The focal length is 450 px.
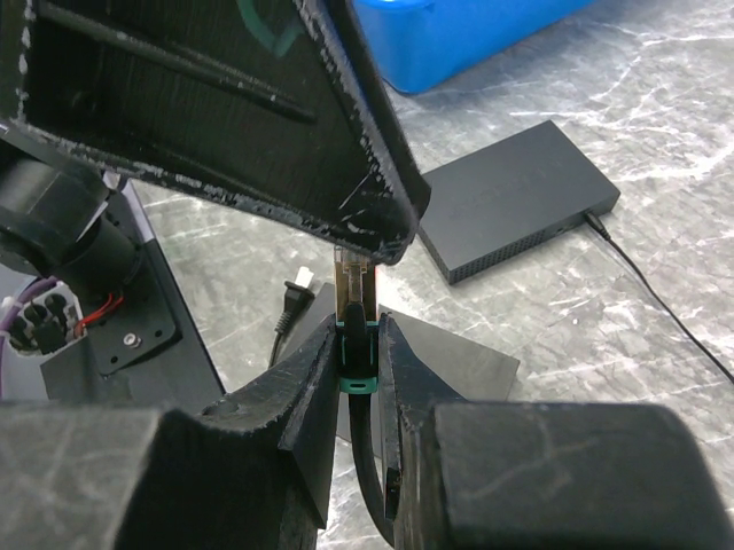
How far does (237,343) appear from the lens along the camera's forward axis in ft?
1.220

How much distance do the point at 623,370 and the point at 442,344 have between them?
0.132 meters

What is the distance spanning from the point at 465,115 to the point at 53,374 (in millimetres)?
448

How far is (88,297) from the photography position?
0.387 metres

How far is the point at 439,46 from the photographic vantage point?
43.3 centimetres

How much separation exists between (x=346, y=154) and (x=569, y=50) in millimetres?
507

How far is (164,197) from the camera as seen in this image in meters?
0.464

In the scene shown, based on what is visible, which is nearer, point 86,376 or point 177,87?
point 177,87

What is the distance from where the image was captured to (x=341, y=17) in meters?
0.084

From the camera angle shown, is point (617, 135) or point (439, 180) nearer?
point (439, 180)

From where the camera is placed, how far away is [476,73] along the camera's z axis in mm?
493

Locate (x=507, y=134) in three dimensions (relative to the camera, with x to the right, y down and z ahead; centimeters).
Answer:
(13.0, -13.6, 44.5)

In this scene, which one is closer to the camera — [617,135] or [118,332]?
[118,332]

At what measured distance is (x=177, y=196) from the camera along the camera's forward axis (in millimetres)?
463

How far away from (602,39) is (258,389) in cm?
56.6

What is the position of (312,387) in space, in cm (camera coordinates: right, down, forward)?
(-1.3, 2.3, 8.9)

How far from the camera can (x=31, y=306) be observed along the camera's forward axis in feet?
1.344

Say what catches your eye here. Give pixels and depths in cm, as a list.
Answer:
- switch [516,201]: 37.3 cm
- plug [354,287]: 12.4 cm
